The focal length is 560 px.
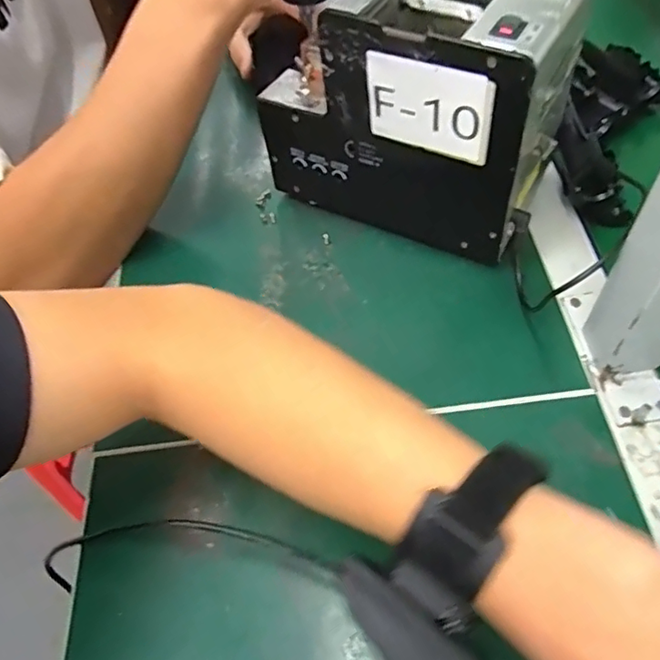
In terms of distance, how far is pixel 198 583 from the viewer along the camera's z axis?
0.932 ft

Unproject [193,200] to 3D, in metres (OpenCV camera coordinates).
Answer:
(-0.104, -0.100, 0.461)

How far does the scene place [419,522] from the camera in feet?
0.659

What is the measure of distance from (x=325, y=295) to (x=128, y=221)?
13.8 cm

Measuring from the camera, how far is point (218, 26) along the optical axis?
35.0cm

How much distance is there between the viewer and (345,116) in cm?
35.9

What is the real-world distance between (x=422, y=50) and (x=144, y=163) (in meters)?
0.185

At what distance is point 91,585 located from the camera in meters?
0.283

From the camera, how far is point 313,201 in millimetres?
433

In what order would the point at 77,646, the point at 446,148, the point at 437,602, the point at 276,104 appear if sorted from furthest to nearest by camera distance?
the point at 276,104 > the point at 446,148 > the point at 77,646 > the point at 437,602

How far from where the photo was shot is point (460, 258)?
396 millimetres

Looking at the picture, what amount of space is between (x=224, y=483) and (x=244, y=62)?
375mm

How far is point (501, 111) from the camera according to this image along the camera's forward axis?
0.298m

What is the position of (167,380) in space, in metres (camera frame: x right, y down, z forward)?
(-0.065, 0.021, 0.238)

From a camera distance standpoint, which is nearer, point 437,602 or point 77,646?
point 437,602

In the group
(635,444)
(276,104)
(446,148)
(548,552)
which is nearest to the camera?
(548,552)

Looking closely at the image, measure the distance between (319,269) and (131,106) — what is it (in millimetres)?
149

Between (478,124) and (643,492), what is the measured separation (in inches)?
8.82

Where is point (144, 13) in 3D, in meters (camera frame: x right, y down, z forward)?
(-0.106, -0.184, 0.357)

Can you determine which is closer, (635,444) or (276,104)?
(635,444)

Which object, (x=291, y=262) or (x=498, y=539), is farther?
(x=291, y=262)

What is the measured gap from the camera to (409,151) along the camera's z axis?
35.2 cm

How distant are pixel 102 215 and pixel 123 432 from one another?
0.145 metres
